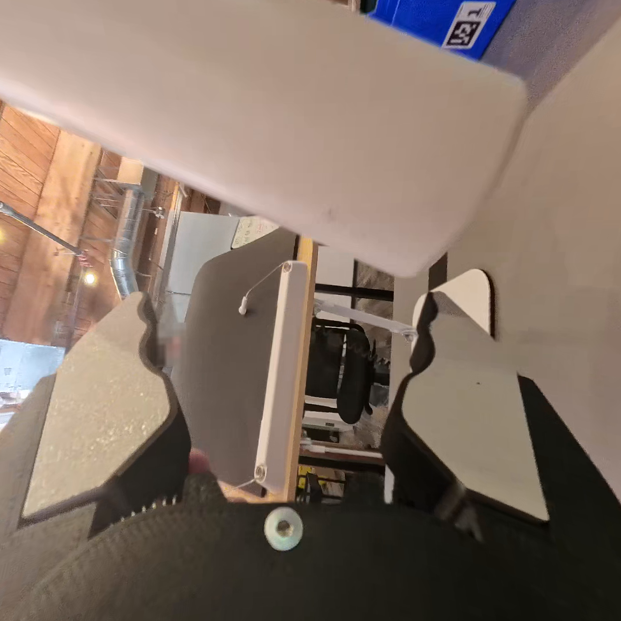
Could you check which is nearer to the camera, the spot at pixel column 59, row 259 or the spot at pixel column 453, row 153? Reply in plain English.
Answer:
The spot at pixel column 453, row 153, it seems.
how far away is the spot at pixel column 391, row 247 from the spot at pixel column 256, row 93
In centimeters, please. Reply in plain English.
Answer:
Around 5.6 cm, point to point.
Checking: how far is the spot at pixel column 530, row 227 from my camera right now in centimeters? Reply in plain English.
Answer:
I'd say 24.2 cm.
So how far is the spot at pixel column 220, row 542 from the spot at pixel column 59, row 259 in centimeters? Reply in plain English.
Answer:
Just about 355.5 cm.
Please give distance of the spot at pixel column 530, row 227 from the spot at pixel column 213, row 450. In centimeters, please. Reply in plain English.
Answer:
Close to 34.7 cm.
